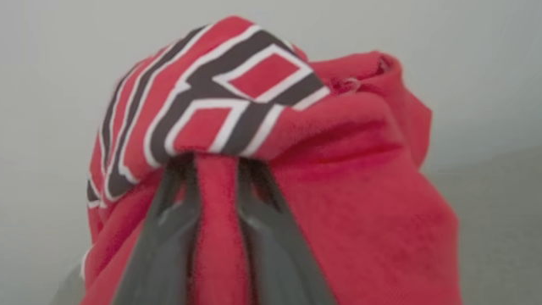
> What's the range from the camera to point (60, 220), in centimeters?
68.1 cm
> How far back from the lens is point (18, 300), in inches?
32.3 in
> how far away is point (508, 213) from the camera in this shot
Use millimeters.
475 mm
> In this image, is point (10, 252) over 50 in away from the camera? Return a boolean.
false
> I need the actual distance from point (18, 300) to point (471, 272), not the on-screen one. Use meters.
0.813 m
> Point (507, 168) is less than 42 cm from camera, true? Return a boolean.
false
